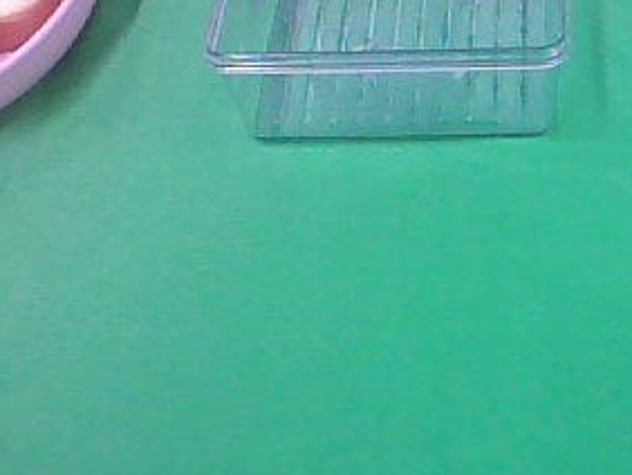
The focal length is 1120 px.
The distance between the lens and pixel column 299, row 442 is 0.368 m.
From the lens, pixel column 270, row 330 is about 0.396 m away.
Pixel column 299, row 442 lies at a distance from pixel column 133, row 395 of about 0.061 m.
